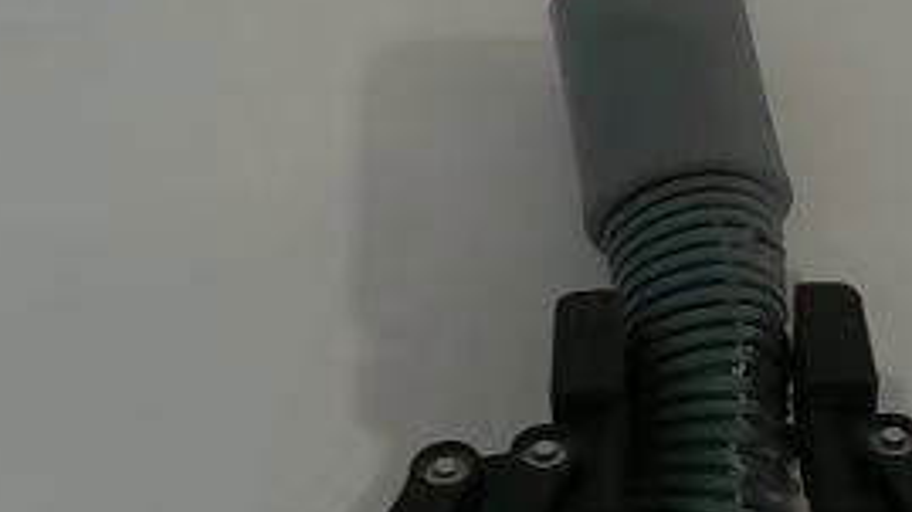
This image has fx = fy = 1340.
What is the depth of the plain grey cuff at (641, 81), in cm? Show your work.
True span ≈ 2.7 cm
Edges: (564, 96), (757, 59)
Apparent span = sqrt((757 - 564)^2 + (96 - 59)^2) = 197 px
Distance = focal length * true span / apparent span = 1340 * 2.7 / 197 = 18.4 cm
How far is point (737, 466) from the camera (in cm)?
16.2
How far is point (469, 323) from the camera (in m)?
0.181
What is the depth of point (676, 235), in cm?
17.1
